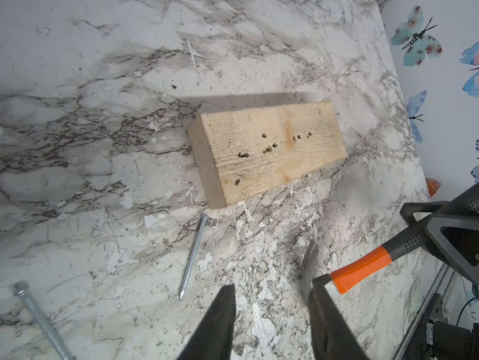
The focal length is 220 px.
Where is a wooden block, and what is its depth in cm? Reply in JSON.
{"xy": [257, 148], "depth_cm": 21.4}
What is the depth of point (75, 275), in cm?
15.0
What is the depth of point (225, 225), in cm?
22.2
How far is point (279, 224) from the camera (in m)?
0.264
